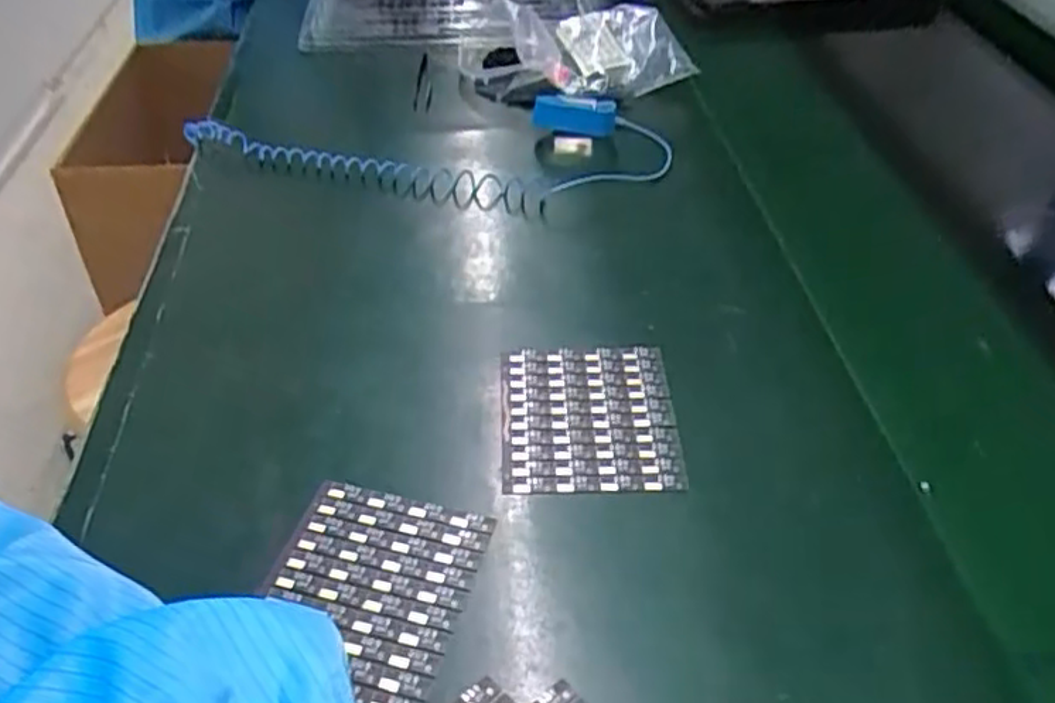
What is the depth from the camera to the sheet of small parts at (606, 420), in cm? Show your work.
Edge pixels: (502, 420), (676, 421)
Real size parallel to the image plane ~ 8.6 cm
Apparent size = sqrt((676 - 502)**2 + (421 - 420)**2) = 174 px
Focal length ~ 830 px
Depth = focal length * real size / apparent size = 830 * 8.6 / 174 = 41.0 cm
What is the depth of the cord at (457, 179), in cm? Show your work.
Edge pixels: (195, 149), (669, 146)
Real size parallel to the image plane ~ 35.4 cm
Apparent size = sqrt((669 - 195)**2 + (149 - 146)**2) = 474 px
Depth = focal length * real size / apparent size = 830 * 35.4 / 474 = 62.0 cm
